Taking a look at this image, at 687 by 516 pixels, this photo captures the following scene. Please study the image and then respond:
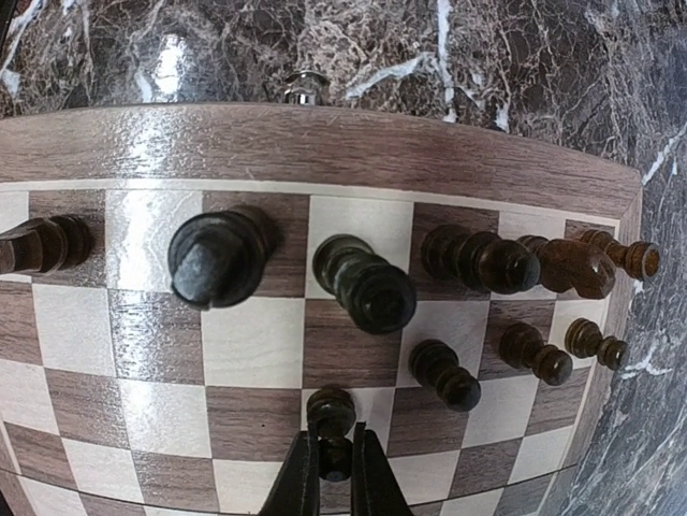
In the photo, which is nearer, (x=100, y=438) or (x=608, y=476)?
(x=100, y=438)

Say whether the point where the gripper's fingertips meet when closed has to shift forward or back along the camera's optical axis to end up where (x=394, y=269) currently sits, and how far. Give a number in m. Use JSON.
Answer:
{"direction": "back", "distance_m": 0.031}

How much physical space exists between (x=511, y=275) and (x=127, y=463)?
0.138m

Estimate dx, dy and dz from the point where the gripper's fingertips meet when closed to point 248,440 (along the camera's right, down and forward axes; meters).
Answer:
(-0.029, 0.008, 0.017)

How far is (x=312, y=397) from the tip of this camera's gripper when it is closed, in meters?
0.018

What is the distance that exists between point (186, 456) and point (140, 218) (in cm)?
8.1

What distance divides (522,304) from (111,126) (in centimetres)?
14.5

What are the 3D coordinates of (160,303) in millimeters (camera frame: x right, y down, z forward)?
(-51, 13, 100)

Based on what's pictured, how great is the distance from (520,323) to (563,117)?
0.096 meters

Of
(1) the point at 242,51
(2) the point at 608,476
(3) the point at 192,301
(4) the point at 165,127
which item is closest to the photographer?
(3) the point at 192,301

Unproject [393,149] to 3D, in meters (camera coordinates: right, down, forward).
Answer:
(0.017, -0.032, 0.103)

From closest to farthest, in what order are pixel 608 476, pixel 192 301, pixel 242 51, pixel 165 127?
1. pixel 192 301
2. pixel 165 127
3. pixel 242 51
4. pixel 608 476

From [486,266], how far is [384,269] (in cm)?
2.8

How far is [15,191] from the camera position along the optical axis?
0.087m

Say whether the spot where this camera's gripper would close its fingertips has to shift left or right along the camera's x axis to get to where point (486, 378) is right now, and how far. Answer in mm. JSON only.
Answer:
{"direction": "right", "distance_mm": 54}

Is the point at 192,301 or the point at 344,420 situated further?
the point at 344,420

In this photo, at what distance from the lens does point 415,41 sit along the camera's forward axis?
0.122 meters

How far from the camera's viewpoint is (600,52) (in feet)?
0.438

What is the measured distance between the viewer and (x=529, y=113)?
0.436ft

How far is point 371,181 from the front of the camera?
0.103 metres

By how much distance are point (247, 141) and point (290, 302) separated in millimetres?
47

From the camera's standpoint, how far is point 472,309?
114mm

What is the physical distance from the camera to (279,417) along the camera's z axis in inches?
4.34

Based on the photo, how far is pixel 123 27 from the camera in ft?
0.346

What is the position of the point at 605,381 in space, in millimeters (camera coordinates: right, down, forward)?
(125, 56, 131)

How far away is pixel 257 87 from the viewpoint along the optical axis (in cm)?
11.7

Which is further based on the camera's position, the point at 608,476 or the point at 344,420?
the point at 608,476
